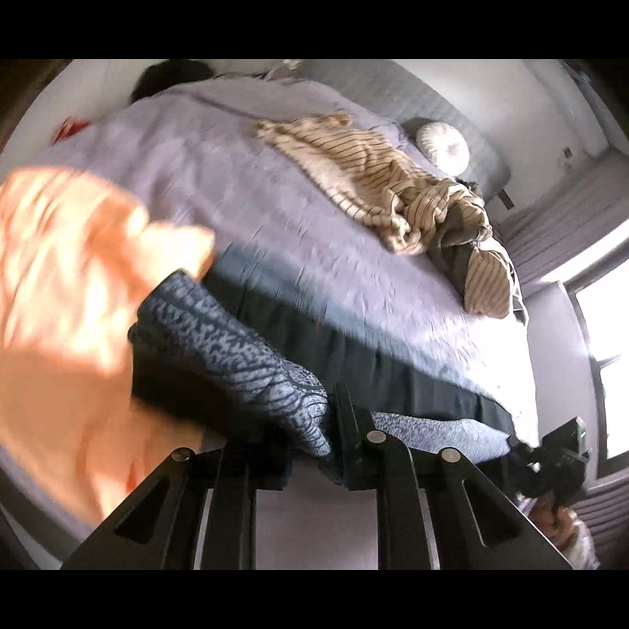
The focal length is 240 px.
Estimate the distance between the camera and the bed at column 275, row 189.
approx. 0.39 m
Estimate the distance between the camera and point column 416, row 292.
approx. 0.48 m
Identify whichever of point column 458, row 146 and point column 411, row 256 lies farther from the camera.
point column 458, row 146
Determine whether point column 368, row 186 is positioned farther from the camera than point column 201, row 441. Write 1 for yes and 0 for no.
1
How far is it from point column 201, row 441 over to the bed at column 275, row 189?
approx. 0.41 m
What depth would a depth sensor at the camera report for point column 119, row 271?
approx. 0.19 m
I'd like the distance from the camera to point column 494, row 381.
approx. 0.52 m
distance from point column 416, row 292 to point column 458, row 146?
approx. 1.33 m
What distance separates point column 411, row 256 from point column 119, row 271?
approx. 0.56 m
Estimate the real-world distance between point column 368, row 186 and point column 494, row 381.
approx. 0.63 m
